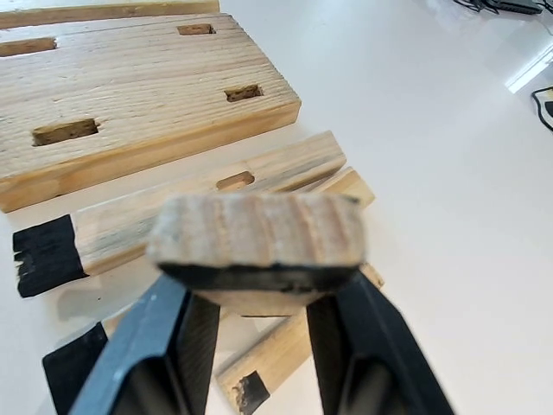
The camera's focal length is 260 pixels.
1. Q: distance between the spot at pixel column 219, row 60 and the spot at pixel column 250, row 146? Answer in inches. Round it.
roughly 3 in
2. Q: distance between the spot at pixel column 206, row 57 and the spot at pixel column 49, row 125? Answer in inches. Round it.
roughly 5 in
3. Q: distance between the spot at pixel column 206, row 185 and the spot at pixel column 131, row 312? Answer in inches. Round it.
roughly 5 in
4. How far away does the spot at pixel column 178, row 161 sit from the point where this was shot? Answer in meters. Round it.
About 0.20 m from the camera.
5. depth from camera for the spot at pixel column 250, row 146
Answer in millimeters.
About 227 mm from the camera.
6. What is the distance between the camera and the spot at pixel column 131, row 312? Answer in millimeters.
I'd say 64 mm.
